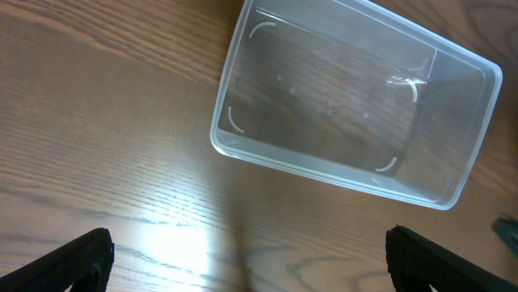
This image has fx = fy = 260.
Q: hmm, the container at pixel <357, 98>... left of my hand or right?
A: right
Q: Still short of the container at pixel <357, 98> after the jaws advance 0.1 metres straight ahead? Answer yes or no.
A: yes
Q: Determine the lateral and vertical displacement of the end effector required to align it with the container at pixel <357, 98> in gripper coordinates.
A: right by 0.141 metres, down by 0.034 metres
